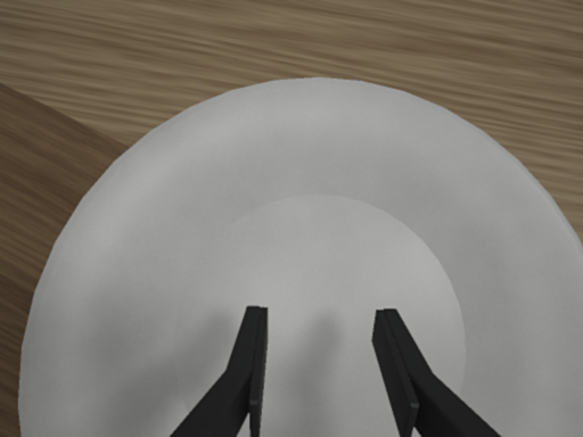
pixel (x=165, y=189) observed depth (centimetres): 12.2
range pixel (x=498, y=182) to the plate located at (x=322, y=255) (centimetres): 6.8
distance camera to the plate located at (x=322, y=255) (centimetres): 12.9
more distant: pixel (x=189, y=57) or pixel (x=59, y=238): pixel (x=189, y=57)
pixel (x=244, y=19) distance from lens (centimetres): 15.7
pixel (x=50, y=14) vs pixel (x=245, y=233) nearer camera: pixel (x=245, y=233)
